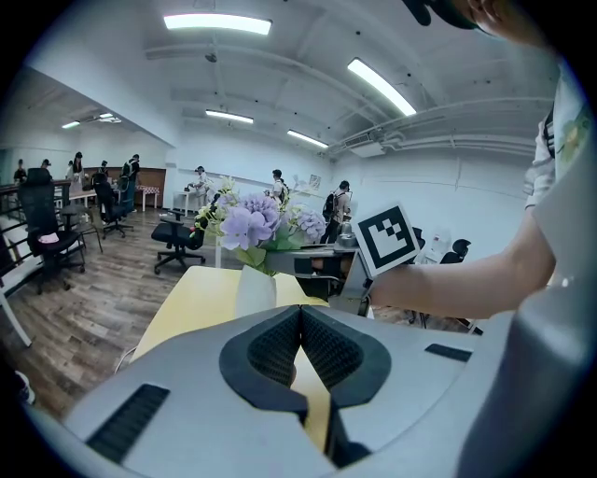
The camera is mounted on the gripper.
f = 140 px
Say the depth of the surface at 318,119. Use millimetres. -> 3557 mm
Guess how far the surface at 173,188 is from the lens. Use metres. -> 3.950 m
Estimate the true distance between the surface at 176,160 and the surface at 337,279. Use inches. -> 244.6 in
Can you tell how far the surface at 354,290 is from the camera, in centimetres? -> 14.9 cm
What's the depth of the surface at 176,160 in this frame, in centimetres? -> 368.9 cm
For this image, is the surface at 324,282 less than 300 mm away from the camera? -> Yes
